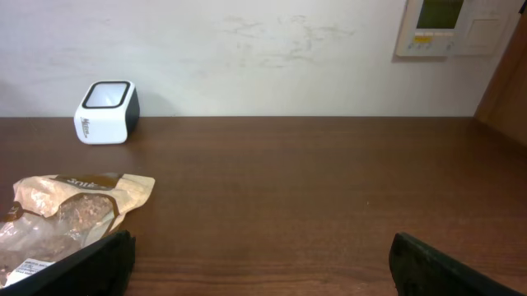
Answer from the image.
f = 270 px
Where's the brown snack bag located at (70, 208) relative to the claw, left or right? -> Left
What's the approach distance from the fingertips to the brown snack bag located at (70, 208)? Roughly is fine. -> Roughly 0.17m
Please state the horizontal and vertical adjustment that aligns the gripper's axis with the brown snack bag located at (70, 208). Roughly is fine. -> Left 0.22m, down 0.12m
